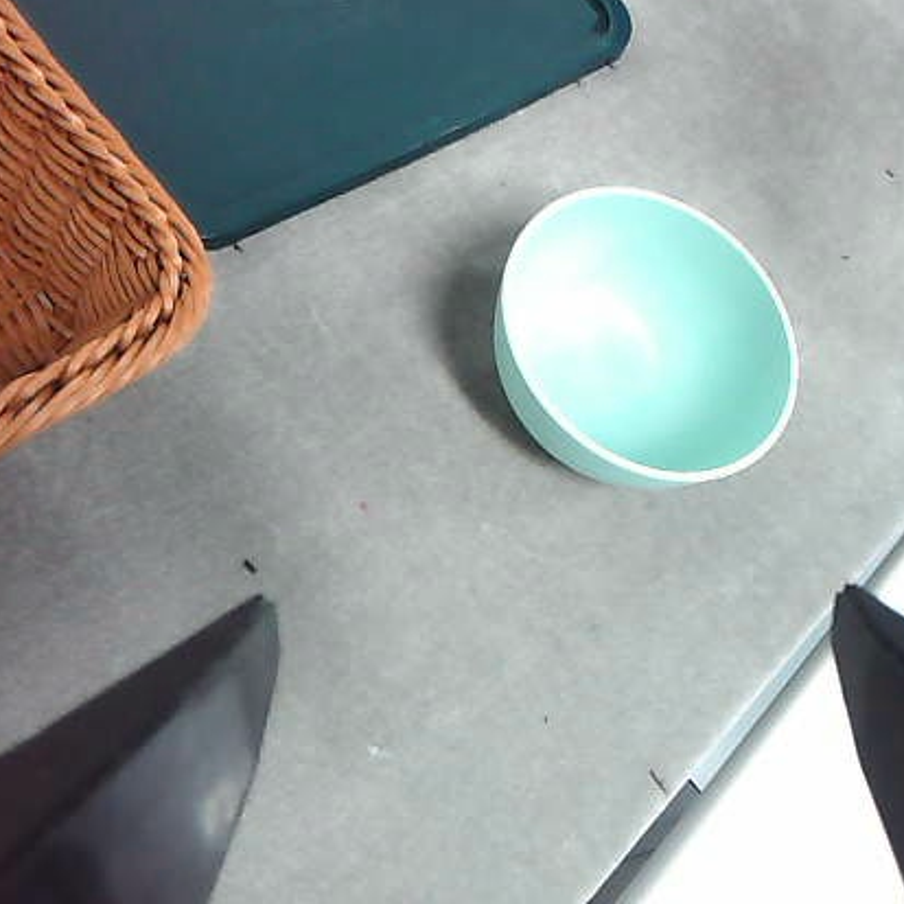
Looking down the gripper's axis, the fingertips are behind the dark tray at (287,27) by 0.343 meters.
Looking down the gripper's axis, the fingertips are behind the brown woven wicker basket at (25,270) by 0.218 meters.
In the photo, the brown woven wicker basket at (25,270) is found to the left of the gripper.
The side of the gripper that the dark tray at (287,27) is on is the left.
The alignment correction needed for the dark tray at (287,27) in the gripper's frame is 0.116 meters left and 0.063 meters up.
